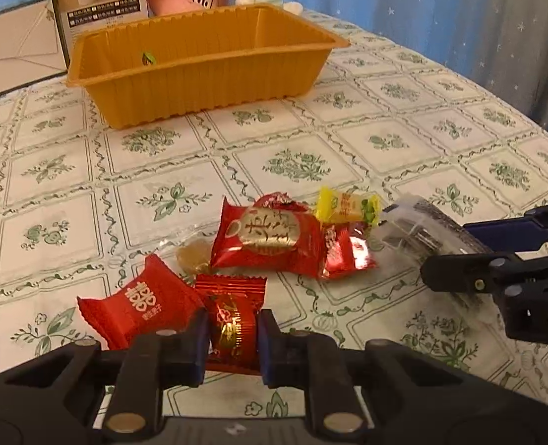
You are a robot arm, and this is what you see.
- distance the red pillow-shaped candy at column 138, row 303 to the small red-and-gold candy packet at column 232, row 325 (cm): 5.7
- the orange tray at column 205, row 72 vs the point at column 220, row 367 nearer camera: point at column 220, row 367
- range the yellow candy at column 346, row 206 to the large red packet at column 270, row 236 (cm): 7.1
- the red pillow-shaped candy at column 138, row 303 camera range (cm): 17.0
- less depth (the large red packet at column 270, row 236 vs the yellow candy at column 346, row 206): large red packet
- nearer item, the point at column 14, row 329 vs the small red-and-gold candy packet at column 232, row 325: small red-and-gold candy packet at column 232, row 325
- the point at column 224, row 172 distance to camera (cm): 29.2
